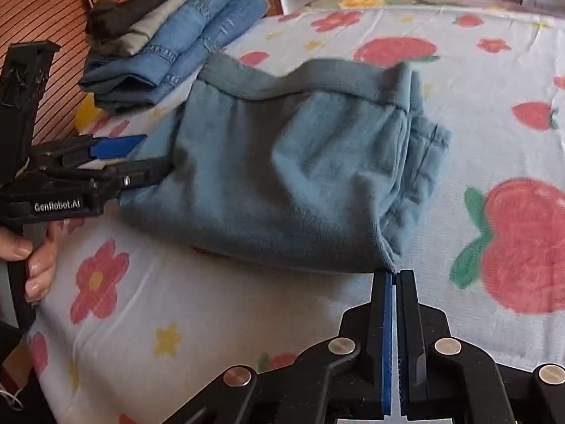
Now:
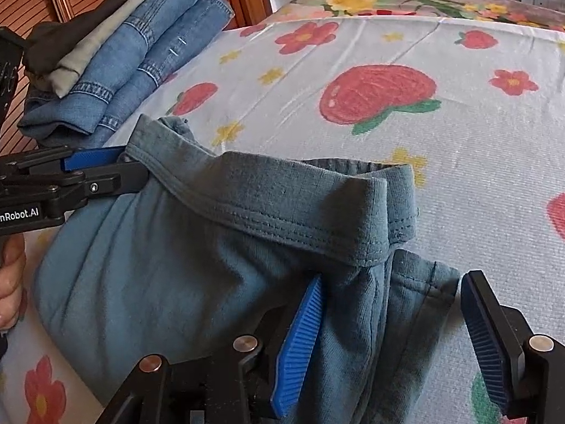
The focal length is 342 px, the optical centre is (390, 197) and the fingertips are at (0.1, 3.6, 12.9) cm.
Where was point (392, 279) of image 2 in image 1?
[411, 127]
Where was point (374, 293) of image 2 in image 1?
[400, 128]
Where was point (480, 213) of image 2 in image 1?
[467, 110]
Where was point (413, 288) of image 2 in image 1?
[424, 135]
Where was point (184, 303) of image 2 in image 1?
[262, 164]
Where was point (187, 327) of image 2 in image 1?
[261, 177]
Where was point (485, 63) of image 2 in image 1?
[474, 35]
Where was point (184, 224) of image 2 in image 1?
[261, 115]
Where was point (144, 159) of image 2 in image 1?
[217, 82]
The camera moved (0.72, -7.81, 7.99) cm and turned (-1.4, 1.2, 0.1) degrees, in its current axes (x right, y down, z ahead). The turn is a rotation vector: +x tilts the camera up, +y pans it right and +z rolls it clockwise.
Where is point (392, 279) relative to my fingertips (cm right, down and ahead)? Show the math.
Same point in image 1: (411, 127)
Lens distortion: small
With the camera's turn undone = (411, 127) rotated by (1.4, -1.2, -0.1) degrees = (404, 118)
Disparity in y = 118 − 279 = -161 px
Pixels from centre = 118 − 197 = -79 px
Depth = (focal length × move down − pixels from centre × move ahead) / disparity = (342 × (-7.81) − (-79) × 7.99) / (-161) = (-2671.02 − (-631.21)) / (-161) = -2039.81 / (-161) = 12.7 cm
Right of the camera = (x − centre x) × depth / focal length = (392 − 390) × 12.7 / 342 = 0.1 cm
Down from the camera = (y − centre y) × depth / focal length = (279 − 197) × 12.7 / 342 = 3.0 cm
From the fingertips = (right, down, depth) − fingertips = (0.1, 3.0, 12.7) − (0.1, 3.6, 12.9) = (0.0, -0.6, -0.2) cm
Between the fingers? yes
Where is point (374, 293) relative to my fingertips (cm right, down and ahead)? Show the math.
Same point in image 1: (400, 128)
Lens distortion: small
With the camera's turn undone = (400, 128) rotated by (1.4, -1.2, -0.1) degrees = (393, 119)
Disparity in y = 119 − 293 = -174 px
Pixels from centre = 119 − 197 = -78 px
Depth = (focal length × move down − pixels from centre × move ahead) / disparity = (342 × (-7.81) − (-78) × 7.99) / (-174) = (-2671.02 − (-623.22)) / (-174) = -2047.8 / (-174) = 11.8 cm
Right of the camera = (x − centre x) × depth / focal length = (374 − 390) × 11.8 / 342 = -0.6 cm
Down from the camera = (y − centre y) × depth / focal length = (293 − 197) × 11.8 / 342 = 3.3 cm
From the fingertips = (right, down, depth) − fingertips = (-0.6, 3.3, 11.8) − (0.1, 3.6, 12.9) = (-0.7, -0.3, -1.1) cm
Between the fingers? yes
